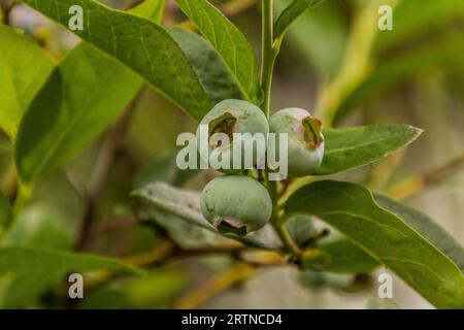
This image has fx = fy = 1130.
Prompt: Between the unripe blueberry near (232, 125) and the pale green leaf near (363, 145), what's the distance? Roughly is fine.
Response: 1 inch.

